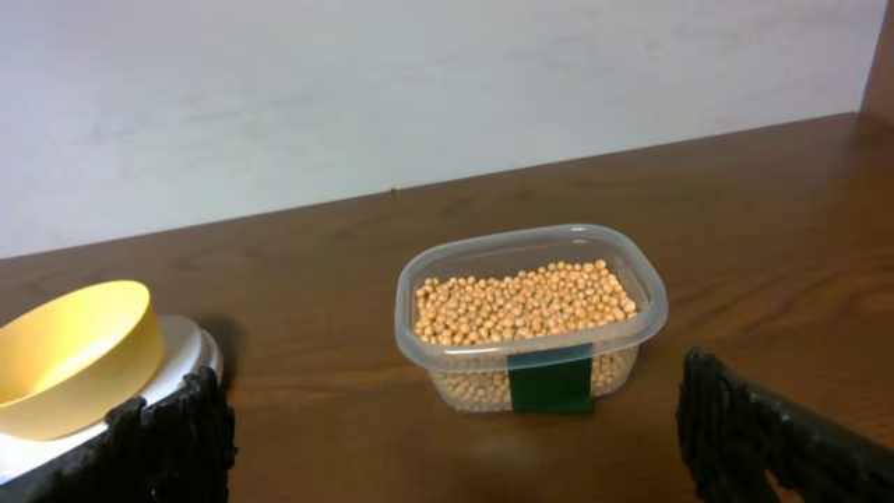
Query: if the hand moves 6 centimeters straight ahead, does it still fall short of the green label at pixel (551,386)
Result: Yes
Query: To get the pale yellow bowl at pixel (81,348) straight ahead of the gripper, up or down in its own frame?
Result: Down
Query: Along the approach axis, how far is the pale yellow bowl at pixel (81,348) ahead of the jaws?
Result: About 20.3 centimeters
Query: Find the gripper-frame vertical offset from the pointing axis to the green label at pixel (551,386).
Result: Down by 10.9 centimeters
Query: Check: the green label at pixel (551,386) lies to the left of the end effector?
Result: No
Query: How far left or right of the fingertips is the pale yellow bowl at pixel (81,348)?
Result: Left by 27.3 centimeters
